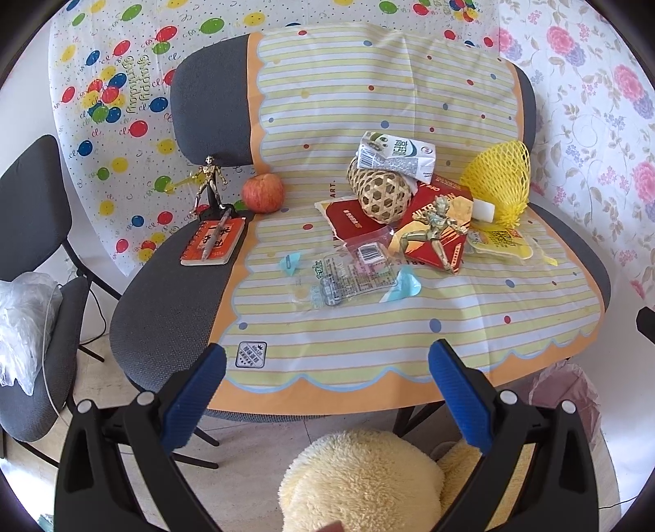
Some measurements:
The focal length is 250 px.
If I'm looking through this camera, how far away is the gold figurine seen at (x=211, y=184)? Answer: Looks like 394 mm.
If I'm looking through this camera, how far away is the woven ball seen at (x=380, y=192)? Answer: Looks like 299 mm.
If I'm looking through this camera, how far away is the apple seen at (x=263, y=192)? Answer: Looks like 386 mm.
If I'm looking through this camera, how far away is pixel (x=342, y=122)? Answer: Looks like 363 mm.
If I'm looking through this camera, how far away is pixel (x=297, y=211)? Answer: Looks like 421 mm.
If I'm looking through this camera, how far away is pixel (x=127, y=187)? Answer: Looks like 466 mm.
